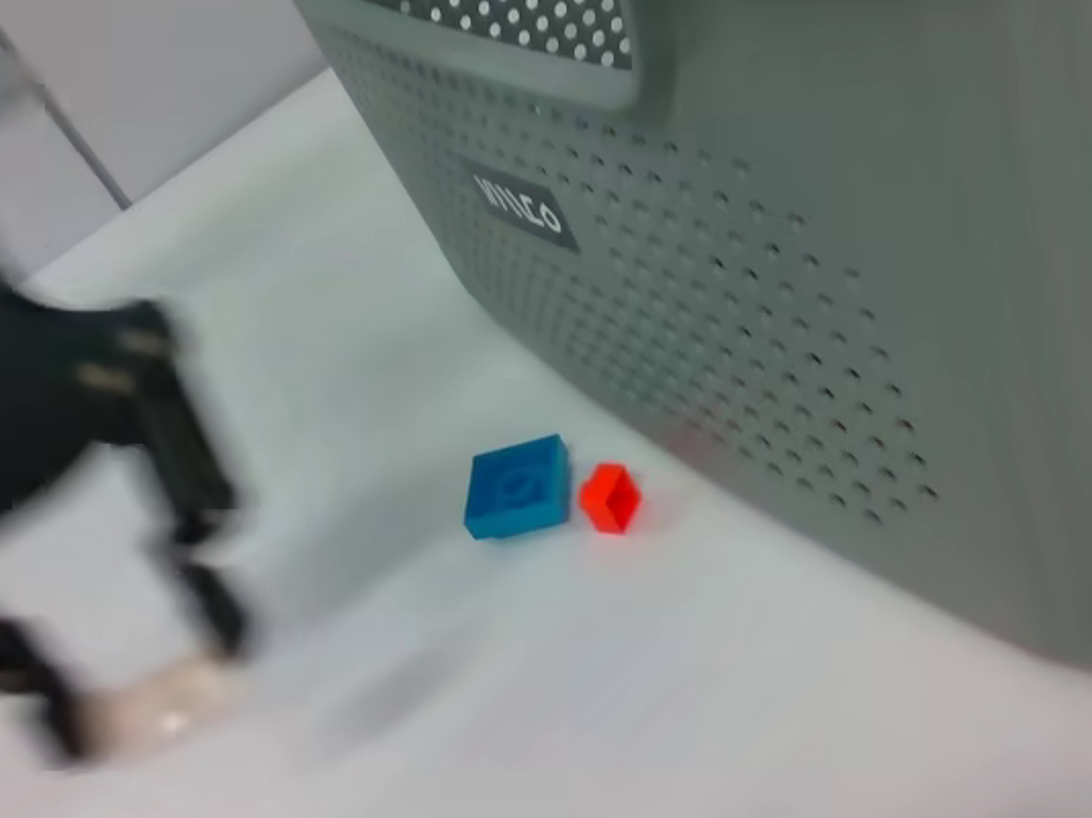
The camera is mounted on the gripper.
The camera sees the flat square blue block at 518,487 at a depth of 39.7 centimeters.
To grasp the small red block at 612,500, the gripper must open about 1.8 centimeters.
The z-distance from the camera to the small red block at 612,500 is 37.2 centimeters.
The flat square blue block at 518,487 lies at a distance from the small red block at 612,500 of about 3.7 centimeters.
